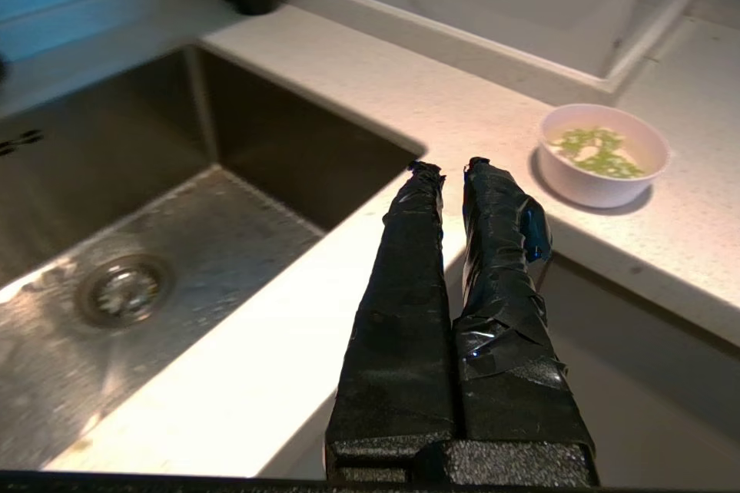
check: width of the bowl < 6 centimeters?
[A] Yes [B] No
[B] No
